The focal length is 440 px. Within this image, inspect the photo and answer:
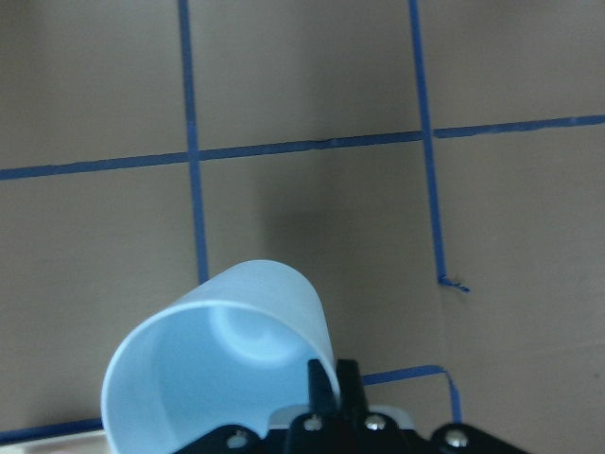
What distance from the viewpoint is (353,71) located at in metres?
0.456

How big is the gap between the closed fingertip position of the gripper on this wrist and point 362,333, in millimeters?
287

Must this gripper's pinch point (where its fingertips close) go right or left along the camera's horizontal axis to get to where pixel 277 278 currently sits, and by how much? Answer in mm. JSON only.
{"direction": "left", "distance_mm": 24}

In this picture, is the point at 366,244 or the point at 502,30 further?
the point at 502,30

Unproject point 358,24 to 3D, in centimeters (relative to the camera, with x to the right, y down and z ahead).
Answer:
(5.6, -21.4, 45.9)

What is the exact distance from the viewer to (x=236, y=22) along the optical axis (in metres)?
0.446

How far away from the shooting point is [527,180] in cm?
46.8

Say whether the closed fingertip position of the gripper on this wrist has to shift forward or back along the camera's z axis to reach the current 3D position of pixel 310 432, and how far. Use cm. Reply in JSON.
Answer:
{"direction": "back", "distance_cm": 5.1}

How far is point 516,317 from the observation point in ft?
1.502

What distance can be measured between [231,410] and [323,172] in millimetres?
289

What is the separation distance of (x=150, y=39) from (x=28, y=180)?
180mm

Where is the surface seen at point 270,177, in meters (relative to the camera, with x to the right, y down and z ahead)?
(-0.034, -0.052, 0.440)

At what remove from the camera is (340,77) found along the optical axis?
454 millimetres

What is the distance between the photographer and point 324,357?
143 millimetres

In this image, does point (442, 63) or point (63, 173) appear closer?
point (63, 173)

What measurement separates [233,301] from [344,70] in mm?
369

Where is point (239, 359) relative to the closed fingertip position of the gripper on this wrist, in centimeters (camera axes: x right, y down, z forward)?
(-4.4, 0.6, 5.3)

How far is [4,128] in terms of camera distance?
0.416 meters

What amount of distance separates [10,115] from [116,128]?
99mm

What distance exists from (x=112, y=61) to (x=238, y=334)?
1.124 feet

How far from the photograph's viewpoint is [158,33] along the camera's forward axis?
43.7 centimetres

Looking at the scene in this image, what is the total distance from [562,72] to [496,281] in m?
0.243

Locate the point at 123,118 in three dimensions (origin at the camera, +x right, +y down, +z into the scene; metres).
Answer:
(-0.177, -0.108, 0.428)

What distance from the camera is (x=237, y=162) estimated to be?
43.7cm

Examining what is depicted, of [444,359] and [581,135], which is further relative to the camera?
[581,135]
